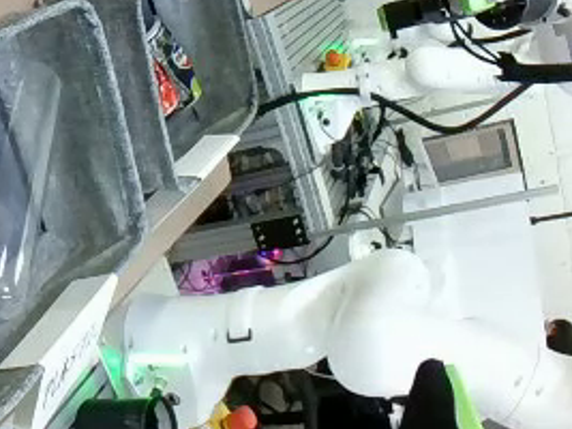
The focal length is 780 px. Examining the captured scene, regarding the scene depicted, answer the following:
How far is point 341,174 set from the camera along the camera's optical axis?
7.351ft

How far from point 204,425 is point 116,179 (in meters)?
0.550

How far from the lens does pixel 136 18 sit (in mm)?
680

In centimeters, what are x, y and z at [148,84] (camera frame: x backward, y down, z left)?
(-70.5, -12.0, 12.5)

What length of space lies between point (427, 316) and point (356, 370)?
0.105 meters

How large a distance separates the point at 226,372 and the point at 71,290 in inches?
17.01

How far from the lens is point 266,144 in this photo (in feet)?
6.819

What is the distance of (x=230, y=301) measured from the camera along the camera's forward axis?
1.008m

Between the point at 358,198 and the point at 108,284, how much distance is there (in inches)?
69.41

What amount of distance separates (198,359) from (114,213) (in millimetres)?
373

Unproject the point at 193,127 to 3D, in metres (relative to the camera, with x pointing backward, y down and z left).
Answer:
(-0.949, -0.107, 0.112)

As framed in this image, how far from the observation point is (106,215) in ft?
2.185

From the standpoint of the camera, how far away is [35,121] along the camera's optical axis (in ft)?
2.074

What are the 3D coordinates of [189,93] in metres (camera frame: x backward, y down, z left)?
(-0.925, -0.146, 0.114)

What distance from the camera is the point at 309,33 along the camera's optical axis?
228.5 cm

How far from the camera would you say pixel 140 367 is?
99.2 cm

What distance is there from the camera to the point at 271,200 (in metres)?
2.180
